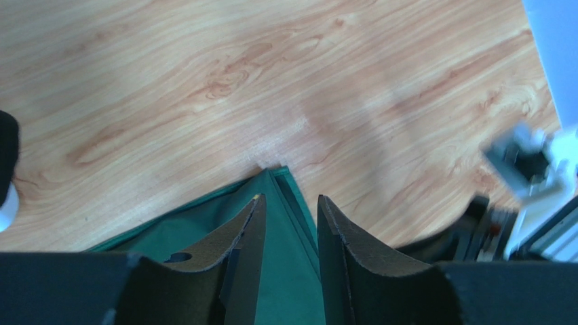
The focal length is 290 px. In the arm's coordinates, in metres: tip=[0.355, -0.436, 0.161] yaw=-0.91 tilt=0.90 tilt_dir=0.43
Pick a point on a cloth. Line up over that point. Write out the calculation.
Cloth: pixel (290, 302)
Where the gripper would land: (249, 180)
Error right in the picture ≈ 0.046 m
Error up in the picture ≈ -0.133 m
Picture right, in the arm's axes = (cos(yaw), sin(yaw)) = (cos(-0.91), sin(-0.91)) = (0.614, -0.790)
Picture up, in the arm's axes = (-sin(yaw), cos(yaw)) = (0.790, 0.614)
Move = error right × picture right + error up × picture up = 0.046 × (0.614, -0.790) + (-0.133) × (0.790, 0.614) = (-0.077, -0.118) m
Target = tip + move = (0.355, -0.436) + (-0.077, -0.118) = (0.278, -0.554) m
Distance to move = √((-0.077)² + (-0.118)²) = 0.141 m
Lined up before the move (within 0.02 m)? 0.141 ≥ 0.02, so no
